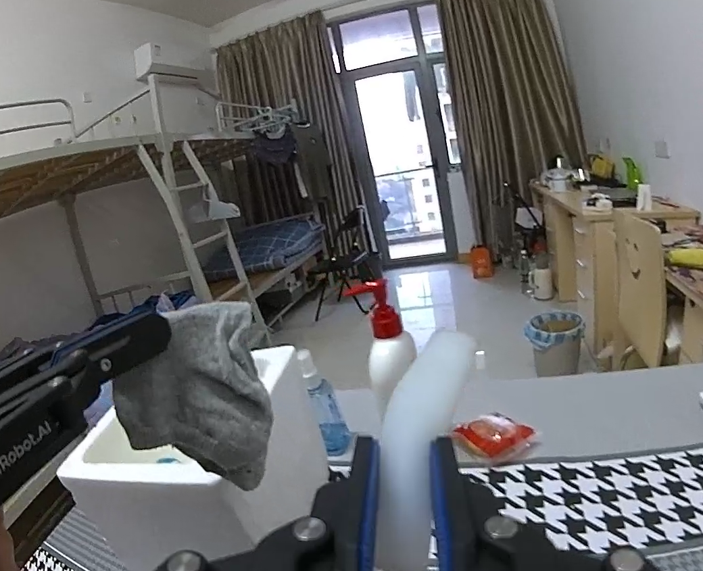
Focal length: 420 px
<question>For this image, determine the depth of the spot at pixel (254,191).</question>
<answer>4115 millimetres</answer>
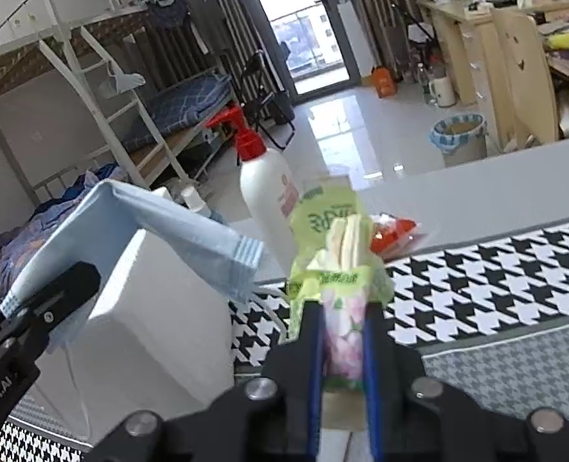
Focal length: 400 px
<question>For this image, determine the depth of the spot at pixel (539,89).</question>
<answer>827 millimetres</answer>
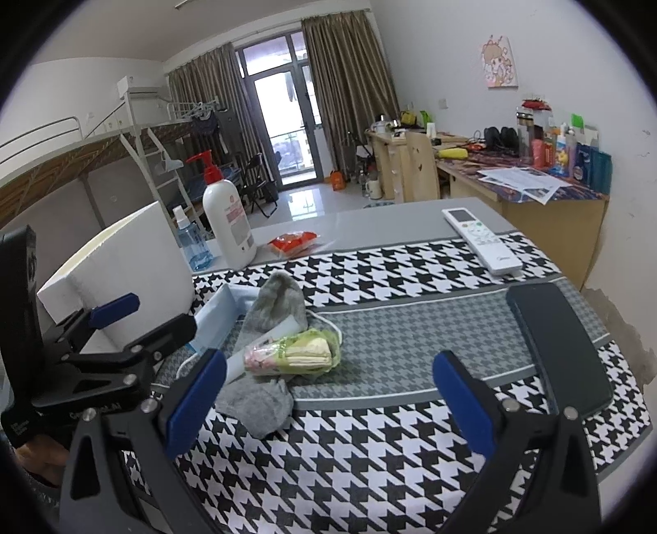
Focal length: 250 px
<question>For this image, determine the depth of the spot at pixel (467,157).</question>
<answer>800 millimetres</answer>
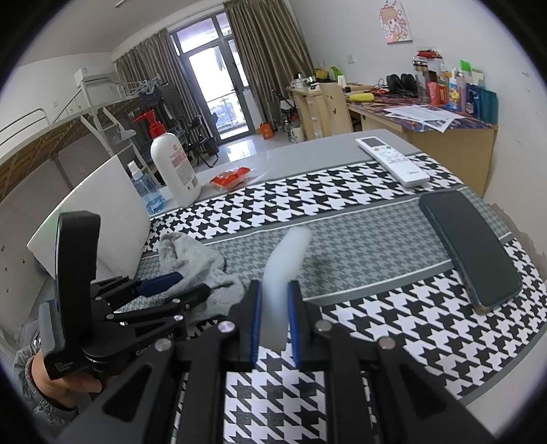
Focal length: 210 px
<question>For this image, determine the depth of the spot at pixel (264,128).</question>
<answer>3000 millimetres</answer>
